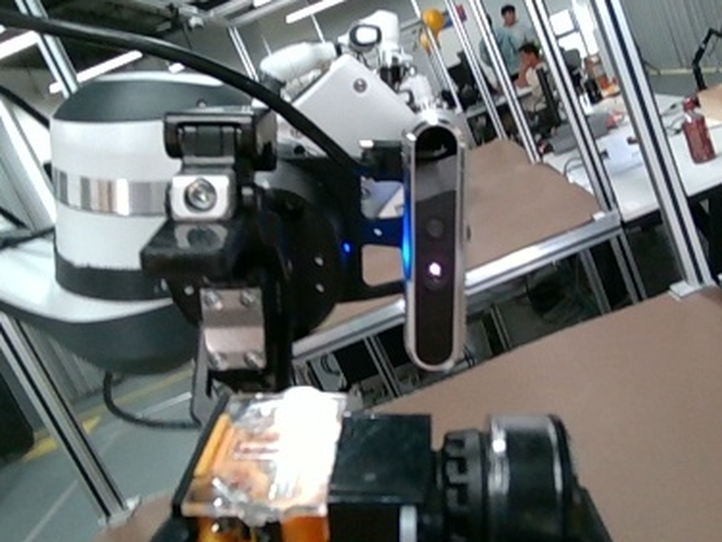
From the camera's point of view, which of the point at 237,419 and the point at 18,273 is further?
the point at 18,273

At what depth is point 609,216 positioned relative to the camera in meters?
1.933

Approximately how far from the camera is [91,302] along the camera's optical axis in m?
0.327

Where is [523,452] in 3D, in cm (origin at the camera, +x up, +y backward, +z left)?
(-3.2, -13.0, -2.9)

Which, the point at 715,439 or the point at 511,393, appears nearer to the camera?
the point at 715,439

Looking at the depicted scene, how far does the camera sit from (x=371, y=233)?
0.313 meters

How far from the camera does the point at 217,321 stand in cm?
27.5

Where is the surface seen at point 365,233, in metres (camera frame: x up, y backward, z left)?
(0.016, -0.314, -0.003)

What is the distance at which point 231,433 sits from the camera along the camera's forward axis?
0.447ft

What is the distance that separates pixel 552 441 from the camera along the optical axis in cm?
13.2

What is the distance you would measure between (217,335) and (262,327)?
16 millimetres

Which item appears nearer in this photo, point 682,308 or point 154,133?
point 154,133

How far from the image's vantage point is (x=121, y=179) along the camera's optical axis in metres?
0.299

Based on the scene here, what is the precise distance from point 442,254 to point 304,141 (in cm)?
8.0

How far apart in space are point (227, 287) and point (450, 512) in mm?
157

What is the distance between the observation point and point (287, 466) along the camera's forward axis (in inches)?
5.01

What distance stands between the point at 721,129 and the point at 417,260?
2.423 m

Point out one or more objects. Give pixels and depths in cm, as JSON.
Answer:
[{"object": "switch", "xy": [348, 525], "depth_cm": 12.0}]
